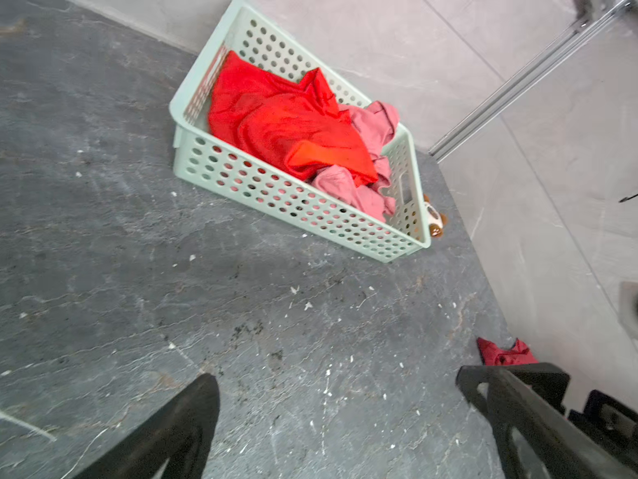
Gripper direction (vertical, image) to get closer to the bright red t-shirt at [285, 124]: up.
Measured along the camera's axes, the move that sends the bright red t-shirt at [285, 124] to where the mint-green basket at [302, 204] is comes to 1.0 inches right, 3.9 inches down and 1.1 inches back.
